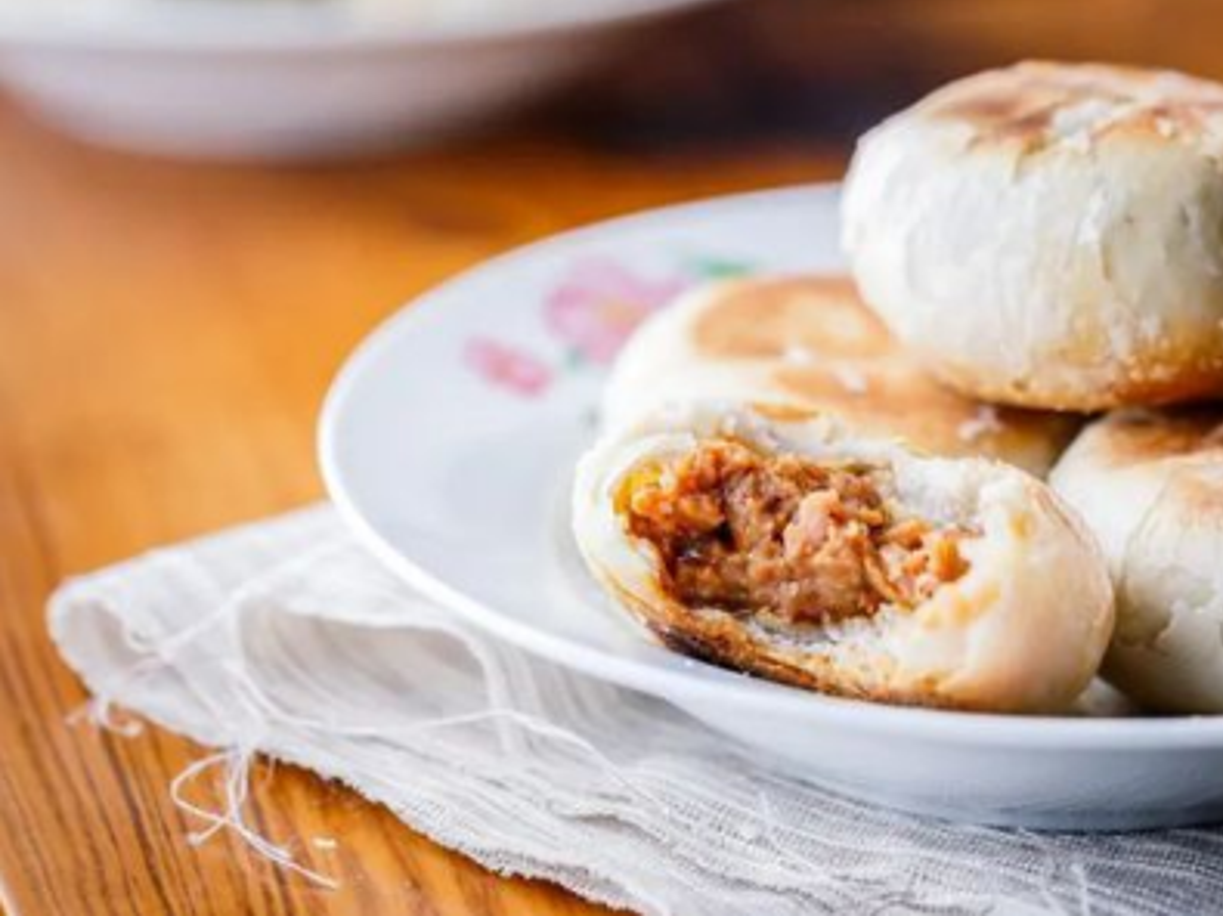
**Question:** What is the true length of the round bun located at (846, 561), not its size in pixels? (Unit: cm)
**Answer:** It's about 7.0 cm long.

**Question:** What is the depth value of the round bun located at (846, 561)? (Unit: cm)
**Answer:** About 49.6 cm.

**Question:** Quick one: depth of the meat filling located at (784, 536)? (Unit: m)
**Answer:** It's about 0.502 m away.

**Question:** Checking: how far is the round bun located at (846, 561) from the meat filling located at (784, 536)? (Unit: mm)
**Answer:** Just about 10 mm.

